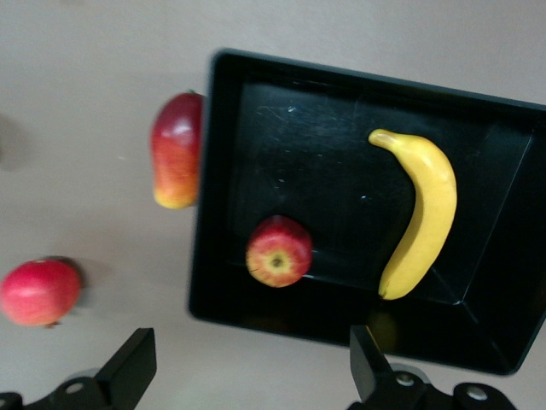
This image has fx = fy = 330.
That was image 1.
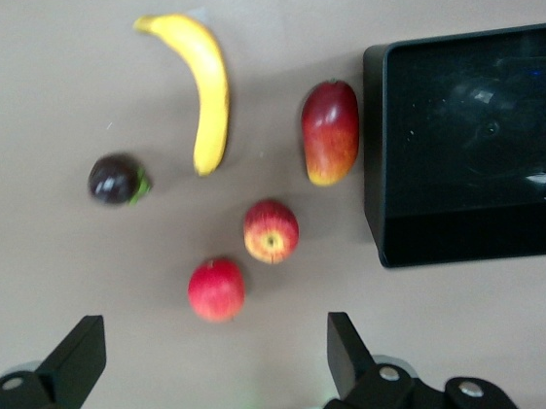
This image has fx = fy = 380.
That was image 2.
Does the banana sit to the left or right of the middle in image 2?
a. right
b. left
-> b.
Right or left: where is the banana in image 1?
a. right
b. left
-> a.
